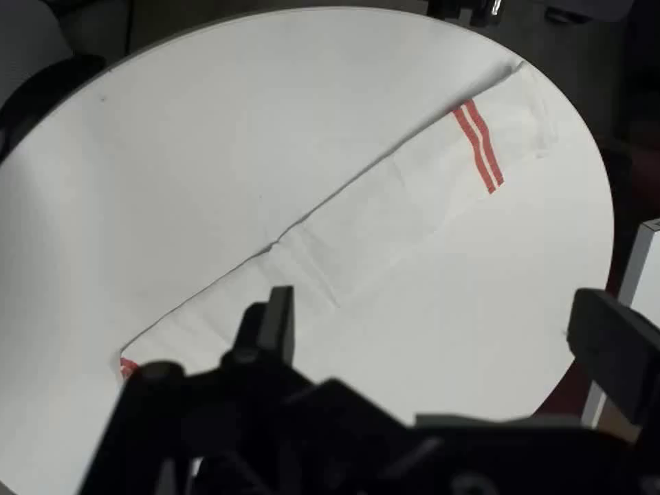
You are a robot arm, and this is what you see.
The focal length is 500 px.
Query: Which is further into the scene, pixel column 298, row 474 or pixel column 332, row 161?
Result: pixel column 332, row 161
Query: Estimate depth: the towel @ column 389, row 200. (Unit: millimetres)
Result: 596
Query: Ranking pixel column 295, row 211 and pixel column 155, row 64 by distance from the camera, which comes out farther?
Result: pixel column 295, row 211
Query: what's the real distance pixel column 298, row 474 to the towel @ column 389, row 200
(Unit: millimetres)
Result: 514
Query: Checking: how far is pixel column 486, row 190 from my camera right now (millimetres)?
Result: 623
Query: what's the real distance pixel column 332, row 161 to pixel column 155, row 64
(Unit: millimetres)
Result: 200
